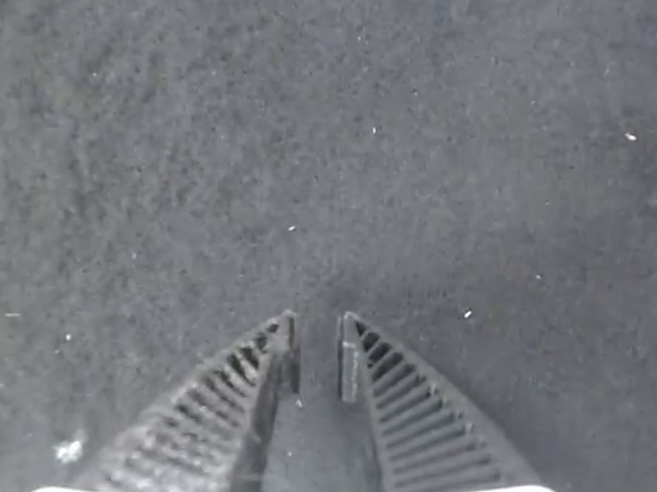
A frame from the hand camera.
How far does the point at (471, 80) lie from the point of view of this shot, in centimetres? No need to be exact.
14 centimetres

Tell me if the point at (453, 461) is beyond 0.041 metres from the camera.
yes

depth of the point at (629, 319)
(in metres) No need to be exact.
0.13 metres

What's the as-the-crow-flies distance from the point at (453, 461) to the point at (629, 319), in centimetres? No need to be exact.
7 centimetres

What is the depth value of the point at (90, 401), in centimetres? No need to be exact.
14 centimetres

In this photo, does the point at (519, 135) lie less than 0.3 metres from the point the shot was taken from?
yes

